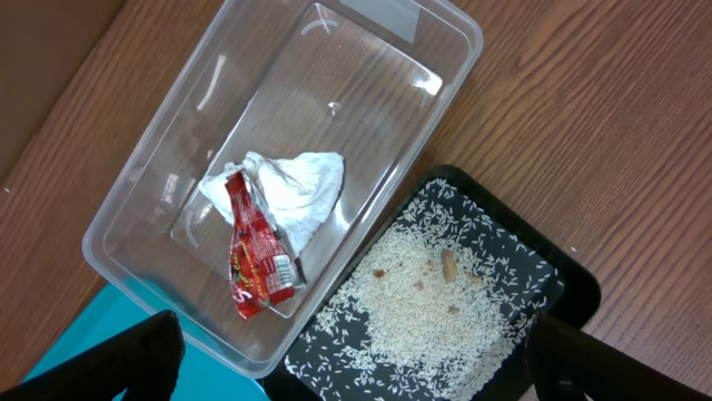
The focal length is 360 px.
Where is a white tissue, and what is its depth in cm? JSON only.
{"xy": [297, 183], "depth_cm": 34.7}
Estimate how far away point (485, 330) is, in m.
0.35
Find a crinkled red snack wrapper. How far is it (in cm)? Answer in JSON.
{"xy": [263, 272], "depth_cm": 34.5}
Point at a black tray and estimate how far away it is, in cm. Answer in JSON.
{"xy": [574, 306], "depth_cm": 32.2}
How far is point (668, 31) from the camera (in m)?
0.34
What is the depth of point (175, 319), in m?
0.09
